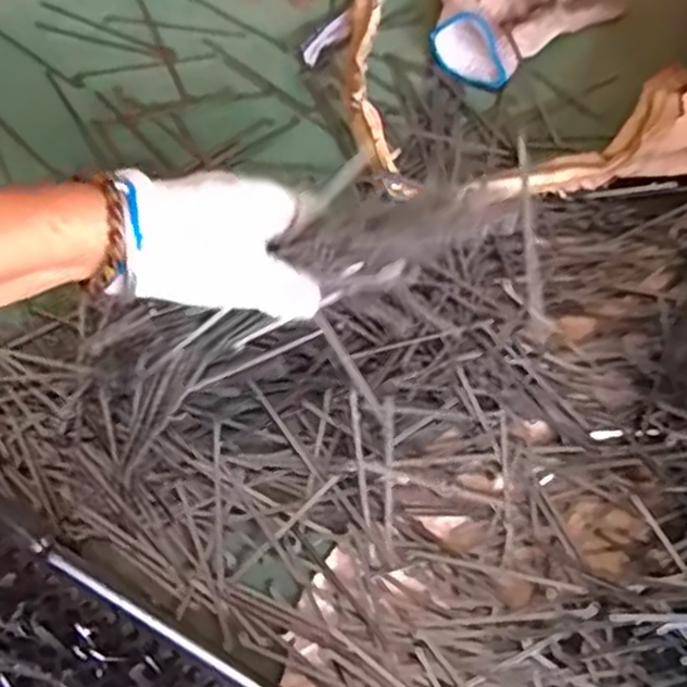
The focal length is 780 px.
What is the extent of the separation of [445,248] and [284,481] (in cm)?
20.1

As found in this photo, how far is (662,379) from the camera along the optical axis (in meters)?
0.521

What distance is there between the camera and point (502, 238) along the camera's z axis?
0.586 m

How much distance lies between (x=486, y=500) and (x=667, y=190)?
0.896ft

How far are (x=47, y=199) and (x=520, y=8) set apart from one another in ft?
1.531

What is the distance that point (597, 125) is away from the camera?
65.8 cm

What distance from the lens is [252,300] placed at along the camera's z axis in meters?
0.422

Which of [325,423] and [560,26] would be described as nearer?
[325,423]

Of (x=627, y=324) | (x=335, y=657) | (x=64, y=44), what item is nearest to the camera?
(x=335, y=657)

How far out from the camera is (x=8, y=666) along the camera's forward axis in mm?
341

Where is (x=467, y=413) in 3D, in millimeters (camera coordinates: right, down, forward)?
(81, 48, 517)

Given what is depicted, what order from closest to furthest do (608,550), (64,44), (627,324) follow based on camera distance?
(608,550) → (627,324) → (64,44)

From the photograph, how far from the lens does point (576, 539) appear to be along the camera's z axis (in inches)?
19.01

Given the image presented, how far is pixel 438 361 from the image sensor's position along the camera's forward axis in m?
0.519

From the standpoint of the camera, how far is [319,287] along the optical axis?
43.5cm

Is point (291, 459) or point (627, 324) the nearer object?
point (291, 459)

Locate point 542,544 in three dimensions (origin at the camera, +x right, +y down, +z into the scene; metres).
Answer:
(0.125, 0.127, 0.481)

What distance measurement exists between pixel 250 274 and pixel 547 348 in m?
0.230

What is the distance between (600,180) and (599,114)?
0.288 ft

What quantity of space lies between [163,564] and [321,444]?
123 millimetres

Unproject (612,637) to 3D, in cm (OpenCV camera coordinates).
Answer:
(15.6, 17.0, 43.3)

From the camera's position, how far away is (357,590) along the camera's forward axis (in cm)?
45.5

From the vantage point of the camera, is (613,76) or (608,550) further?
(613,76)
